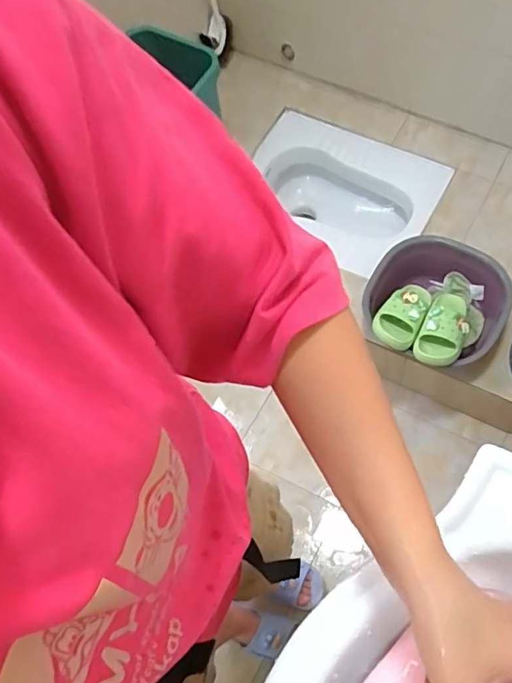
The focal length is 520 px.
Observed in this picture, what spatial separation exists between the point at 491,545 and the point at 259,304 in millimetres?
272

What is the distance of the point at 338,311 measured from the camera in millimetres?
295

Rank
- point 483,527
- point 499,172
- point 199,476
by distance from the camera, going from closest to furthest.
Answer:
point 199,476 < point 483,527 < point 499,172

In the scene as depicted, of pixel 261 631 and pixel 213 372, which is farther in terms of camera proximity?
pixel 261 631

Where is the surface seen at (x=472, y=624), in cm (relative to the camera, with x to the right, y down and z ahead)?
(11.8, 15.5, 24.7)

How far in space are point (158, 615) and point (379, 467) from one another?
6.71 inches

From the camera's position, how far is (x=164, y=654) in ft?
1.038

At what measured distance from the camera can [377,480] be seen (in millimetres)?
283

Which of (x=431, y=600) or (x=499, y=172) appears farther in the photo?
(x=499, y=172)

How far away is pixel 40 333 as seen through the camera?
0.195m

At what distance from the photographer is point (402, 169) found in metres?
1.483

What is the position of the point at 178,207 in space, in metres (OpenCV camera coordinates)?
(-0.030, -0.054, 0.245)

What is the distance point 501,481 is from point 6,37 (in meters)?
0.394

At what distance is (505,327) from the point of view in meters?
1.175

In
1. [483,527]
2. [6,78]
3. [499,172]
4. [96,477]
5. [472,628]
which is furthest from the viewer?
[499,172]

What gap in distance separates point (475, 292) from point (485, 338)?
0.115 metres

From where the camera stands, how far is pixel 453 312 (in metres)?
1.061

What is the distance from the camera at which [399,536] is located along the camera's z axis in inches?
10.70

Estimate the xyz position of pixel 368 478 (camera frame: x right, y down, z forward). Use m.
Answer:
(0.066, 0.080, 0.286)

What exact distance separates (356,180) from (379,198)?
0.260 ft

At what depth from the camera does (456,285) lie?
1.222 meters

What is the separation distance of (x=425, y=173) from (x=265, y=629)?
4.078ft
